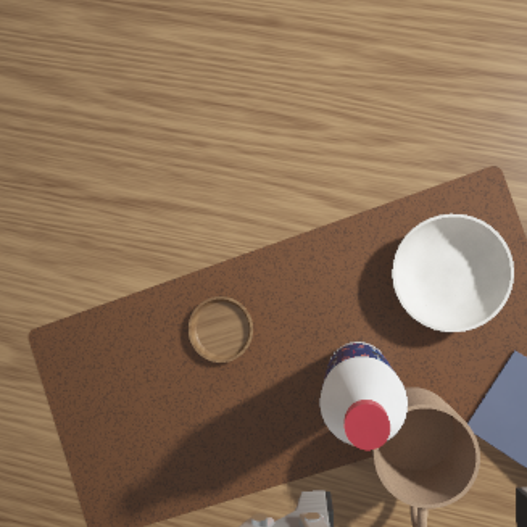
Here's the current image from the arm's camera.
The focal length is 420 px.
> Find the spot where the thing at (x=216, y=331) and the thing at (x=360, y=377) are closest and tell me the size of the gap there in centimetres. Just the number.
9
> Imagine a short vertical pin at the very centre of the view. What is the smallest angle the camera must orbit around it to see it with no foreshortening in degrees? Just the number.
78
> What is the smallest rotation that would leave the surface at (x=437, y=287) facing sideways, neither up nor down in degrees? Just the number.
90
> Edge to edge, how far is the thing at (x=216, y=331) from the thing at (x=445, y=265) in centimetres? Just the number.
16
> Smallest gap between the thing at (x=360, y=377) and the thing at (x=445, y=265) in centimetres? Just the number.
5
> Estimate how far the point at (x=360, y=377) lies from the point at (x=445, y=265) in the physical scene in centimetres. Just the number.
21
